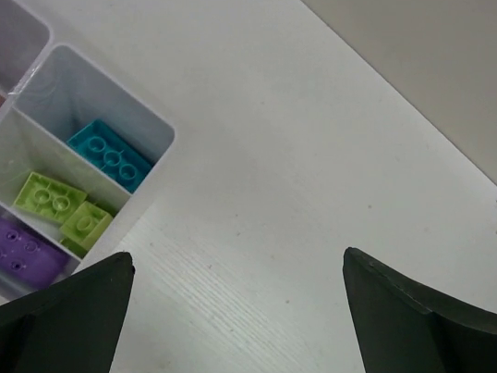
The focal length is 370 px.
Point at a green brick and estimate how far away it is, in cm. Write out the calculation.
Location: (43, 196)
Endpoints: (22, 188), (75, 209)
Size in pixels = √((75 - 22)² + (209 - 188)²) = 57 px
True size ≈ 4.5 cm
Distance = focal length · true size / size in pixels = 370 · 4.5 / 57 = 29.2 cm
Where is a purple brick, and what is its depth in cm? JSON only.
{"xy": [6, 245], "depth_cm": 26.8}
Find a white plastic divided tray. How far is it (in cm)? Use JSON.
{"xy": [42, 90], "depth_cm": 24.1}
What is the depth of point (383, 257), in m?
0.418
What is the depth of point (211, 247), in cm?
36.0
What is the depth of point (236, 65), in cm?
41.9
